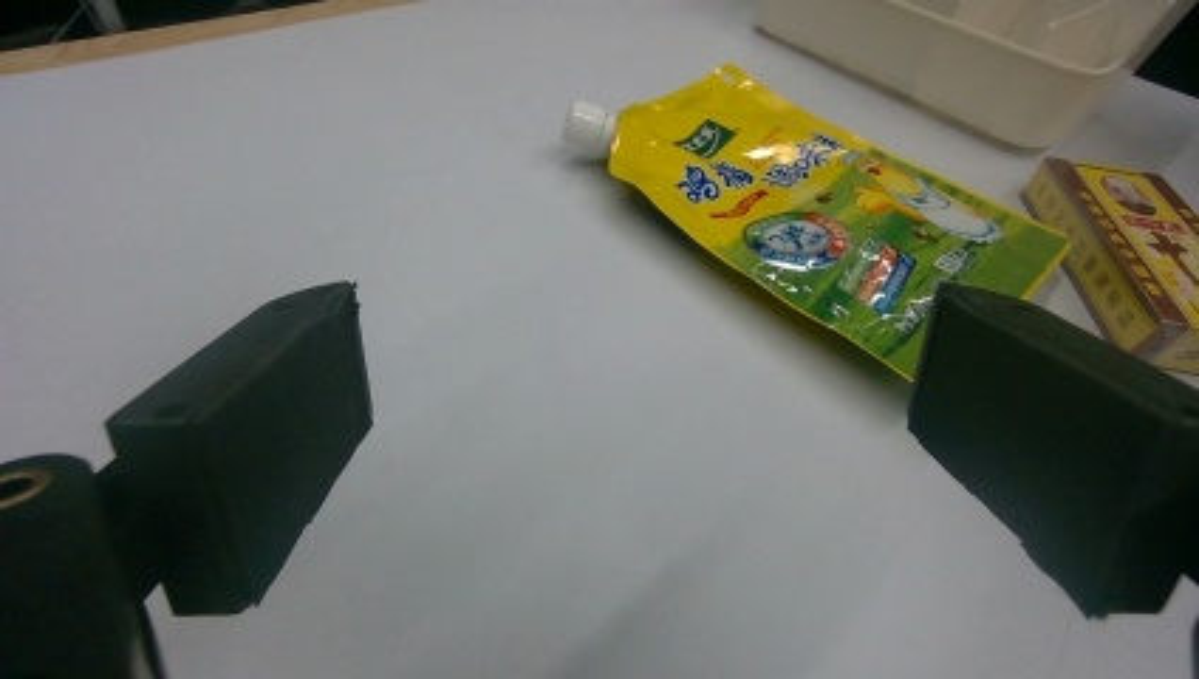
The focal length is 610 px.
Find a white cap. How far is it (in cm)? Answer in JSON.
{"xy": [589, 134], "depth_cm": 27.4}
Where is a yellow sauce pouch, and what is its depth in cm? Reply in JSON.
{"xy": [818, 213], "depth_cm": 25.7}
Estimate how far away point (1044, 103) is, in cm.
32.6
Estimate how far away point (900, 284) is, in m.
0.224
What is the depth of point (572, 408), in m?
0.195
